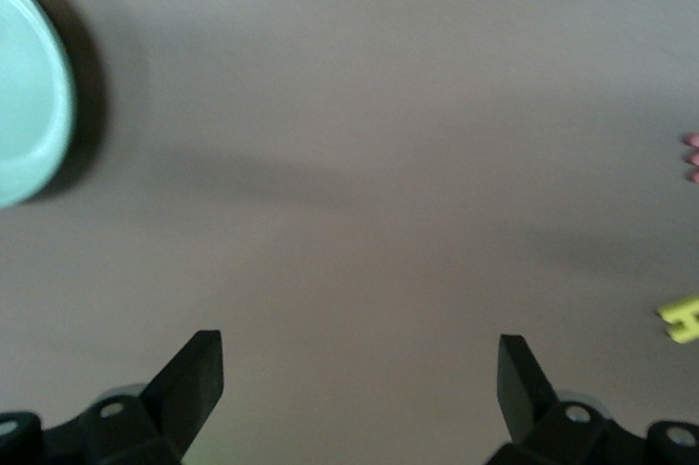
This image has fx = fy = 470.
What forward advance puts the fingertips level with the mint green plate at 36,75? I'd say 18.8 centimeters.
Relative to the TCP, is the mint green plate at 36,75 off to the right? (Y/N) N.
